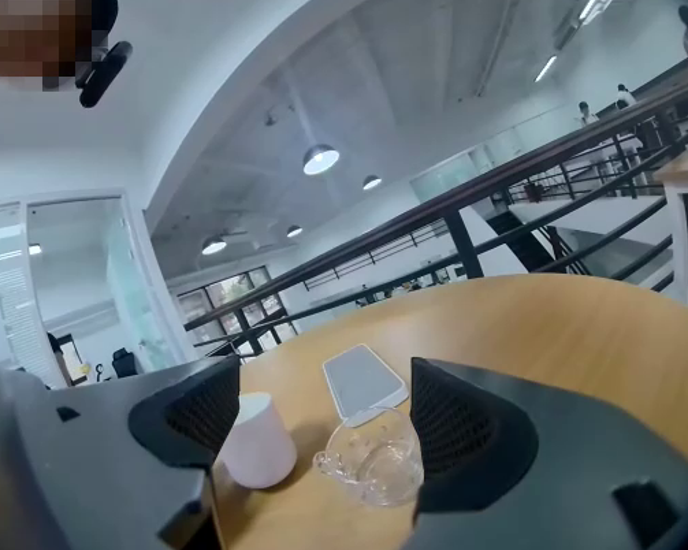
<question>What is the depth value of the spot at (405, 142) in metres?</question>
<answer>5.03 m</answer>
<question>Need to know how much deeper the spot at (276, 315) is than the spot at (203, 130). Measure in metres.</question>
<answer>5.81 m</answer>
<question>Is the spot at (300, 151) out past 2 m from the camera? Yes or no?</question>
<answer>yes</answer>
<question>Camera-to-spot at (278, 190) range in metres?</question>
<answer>4.95 m</answer>
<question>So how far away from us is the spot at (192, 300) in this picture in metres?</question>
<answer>4.52 m</answer>
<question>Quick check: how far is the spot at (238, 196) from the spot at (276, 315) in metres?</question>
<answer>4.14 m</answer>
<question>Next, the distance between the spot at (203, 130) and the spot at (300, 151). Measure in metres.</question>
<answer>3.26 m</answer>
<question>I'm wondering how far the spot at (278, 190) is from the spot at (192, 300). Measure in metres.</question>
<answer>3.68 m</answer>
